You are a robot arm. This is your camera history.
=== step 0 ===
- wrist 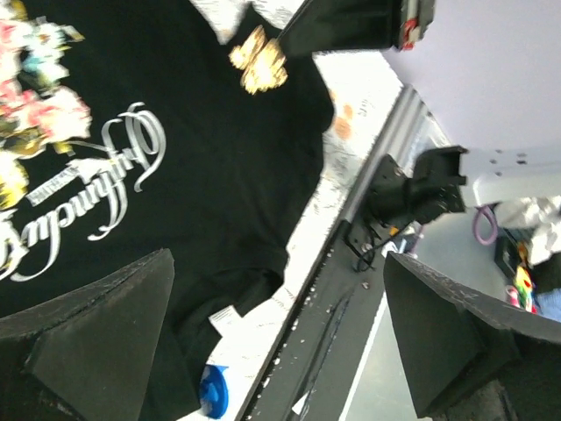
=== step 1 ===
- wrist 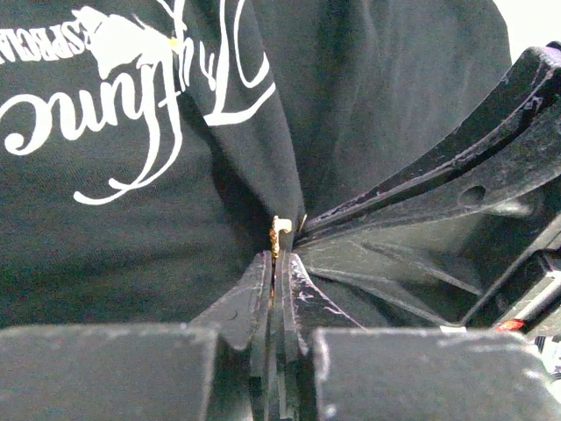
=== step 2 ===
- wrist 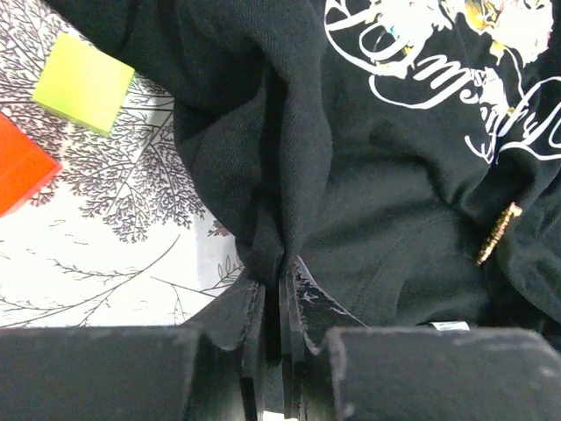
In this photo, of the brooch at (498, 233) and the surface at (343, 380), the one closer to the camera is the surface at (343, 380).
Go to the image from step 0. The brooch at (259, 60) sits 28.3 centimeters from the camera.
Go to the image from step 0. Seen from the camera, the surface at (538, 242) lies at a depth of 81.2 centimeters.
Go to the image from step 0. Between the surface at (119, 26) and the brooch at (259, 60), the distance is 20.9 centimeters.
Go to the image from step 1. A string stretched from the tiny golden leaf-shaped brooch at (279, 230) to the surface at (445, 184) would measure 6.6 centimeters.
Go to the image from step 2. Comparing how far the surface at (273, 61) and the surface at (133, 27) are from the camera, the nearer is the surface at (273, 61).
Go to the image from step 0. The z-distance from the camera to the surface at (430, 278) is 11.0 centimeters.
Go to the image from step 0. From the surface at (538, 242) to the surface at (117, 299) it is 93.9 centimeters.
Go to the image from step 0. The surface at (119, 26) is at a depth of 39.8 centimeters.
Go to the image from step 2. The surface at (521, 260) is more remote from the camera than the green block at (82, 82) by 11.7 centimeters.
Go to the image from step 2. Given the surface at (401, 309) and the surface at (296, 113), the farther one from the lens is the surface at (401, 309).
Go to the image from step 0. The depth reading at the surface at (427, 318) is 10.6 centimeters.
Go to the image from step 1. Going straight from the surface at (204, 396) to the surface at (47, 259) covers 12.3 centimeters.
